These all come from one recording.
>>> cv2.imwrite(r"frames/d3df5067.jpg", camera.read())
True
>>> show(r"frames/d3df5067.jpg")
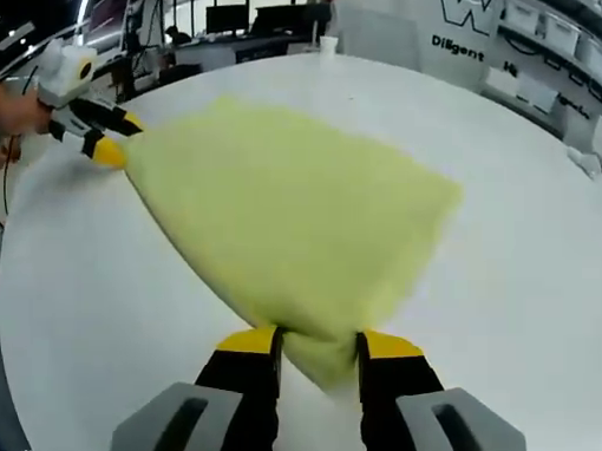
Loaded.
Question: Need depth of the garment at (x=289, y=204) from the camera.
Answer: 0.177 m

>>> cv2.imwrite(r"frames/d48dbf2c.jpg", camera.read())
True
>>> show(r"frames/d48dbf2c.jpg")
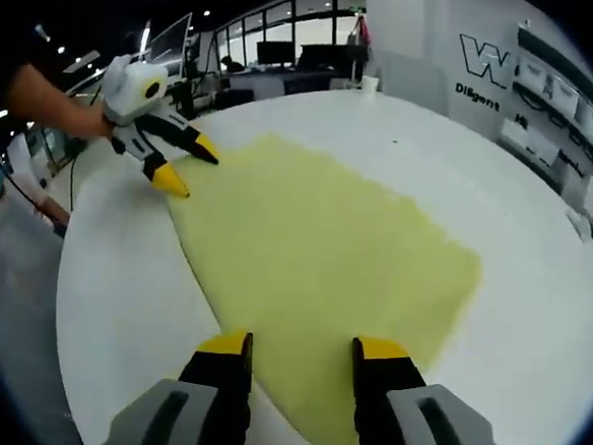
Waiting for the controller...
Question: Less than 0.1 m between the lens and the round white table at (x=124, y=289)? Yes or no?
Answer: no

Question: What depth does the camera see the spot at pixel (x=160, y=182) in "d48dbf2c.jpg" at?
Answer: 0.203 m

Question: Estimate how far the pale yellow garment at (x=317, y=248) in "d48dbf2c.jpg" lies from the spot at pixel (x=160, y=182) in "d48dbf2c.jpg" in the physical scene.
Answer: 0.183 m

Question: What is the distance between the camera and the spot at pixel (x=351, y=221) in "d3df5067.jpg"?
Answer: 0.167 m

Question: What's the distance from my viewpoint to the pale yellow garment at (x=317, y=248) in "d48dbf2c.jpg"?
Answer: 0.170 m

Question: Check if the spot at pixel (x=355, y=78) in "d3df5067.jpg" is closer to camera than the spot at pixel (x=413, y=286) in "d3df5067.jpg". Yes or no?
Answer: no

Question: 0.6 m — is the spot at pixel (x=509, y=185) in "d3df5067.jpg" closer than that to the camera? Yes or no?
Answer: yes

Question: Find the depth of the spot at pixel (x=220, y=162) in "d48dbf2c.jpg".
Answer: 0.287 m

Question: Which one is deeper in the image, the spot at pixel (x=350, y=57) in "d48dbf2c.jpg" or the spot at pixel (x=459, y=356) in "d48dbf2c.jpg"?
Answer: the spot at pixel (x=350, y=57) in "d48dbf2c.jpg"

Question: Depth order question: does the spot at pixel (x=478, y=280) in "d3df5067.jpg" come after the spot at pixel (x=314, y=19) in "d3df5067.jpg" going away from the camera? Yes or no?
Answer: no

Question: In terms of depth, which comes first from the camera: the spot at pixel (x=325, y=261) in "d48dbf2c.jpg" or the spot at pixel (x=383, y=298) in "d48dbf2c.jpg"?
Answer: the spot at pixel (x=383, y=298) in "d48dbf2c.jpg"

